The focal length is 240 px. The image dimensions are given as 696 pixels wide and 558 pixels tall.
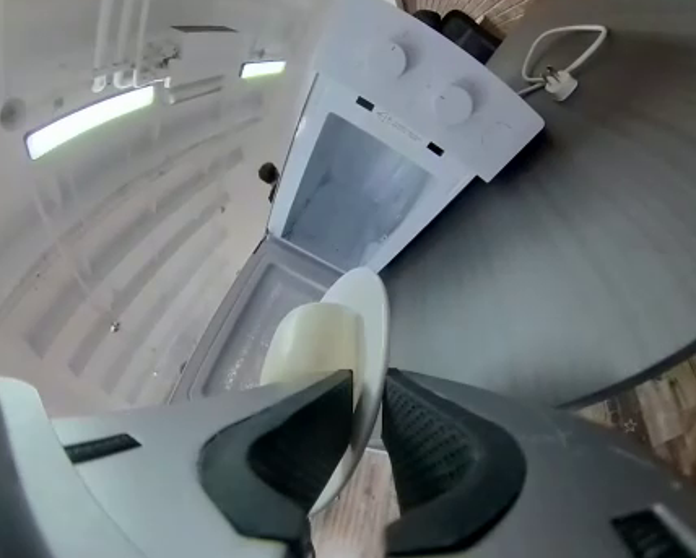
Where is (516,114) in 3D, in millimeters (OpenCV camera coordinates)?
(166, -160, 178)

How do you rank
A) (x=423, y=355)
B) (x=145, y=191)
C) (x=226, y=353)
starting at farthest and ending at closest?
(x=145, y=191) > (x=226, y=353) > (x=423, y=355)

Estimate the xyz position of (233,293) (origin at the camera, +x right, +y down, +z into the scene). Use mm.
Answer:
(-204, 29, 421)

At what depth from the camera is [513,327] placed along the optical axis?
166mm

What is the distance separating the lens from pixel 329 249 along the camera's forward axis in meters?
0.52

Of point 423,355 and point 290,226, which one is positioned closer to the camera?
point 423,355

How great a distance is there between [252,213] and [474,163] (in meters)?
5.57

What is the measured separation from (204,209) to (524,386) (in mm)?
5676

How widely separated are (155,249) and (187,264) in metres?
1.04

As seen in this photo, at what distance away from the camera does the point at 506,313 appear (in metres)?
0.18

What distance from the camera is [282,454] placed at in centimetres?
6.7

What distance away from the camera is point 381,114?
253 mm

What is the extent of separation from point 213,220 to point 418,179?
569.4 centimetres

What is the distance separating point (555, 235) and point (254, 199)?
5.67m

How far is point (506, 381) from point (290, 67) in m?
5.33

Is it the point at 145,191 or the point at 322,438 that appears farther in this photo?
the point at 145,191

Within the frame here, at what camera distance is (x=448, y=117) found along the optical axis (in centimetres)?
19.5

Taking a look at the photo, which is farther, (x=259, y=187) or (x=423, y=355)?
(x=259, y=187)

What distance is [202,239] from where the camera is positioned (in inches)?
192.08

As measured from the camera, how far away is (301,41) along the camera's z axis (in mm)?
3147

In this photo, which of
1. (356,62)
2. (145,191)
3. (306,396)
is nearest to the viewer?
(306,396)

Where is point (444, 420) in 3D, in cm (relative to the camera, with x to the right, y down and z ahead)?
(2.9, 4.5, 6.9)

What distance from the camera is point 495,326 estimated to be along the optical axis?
184 millimetres
